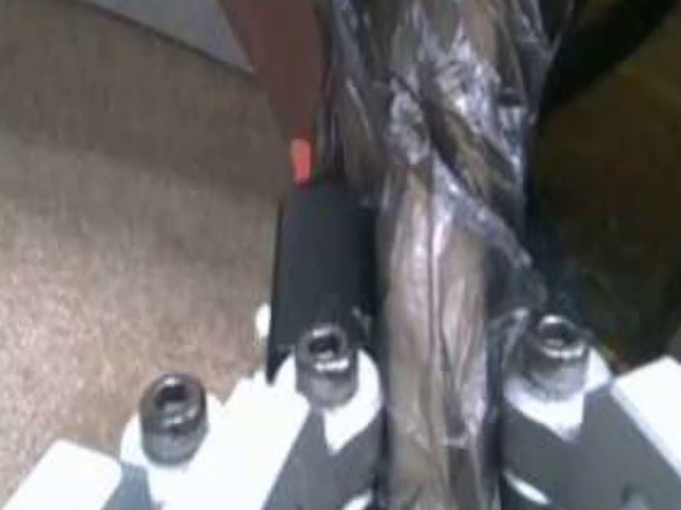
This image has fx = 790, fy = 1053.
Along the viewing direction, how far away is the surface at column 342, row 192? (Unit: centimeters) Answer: 12.5
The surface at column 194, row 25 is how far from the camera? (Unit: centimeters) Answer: 59.8
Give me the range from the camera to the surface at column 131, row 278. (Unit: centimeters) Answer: 53.8
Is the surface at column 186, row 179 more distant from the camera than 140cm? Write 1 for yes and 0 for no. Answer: 0
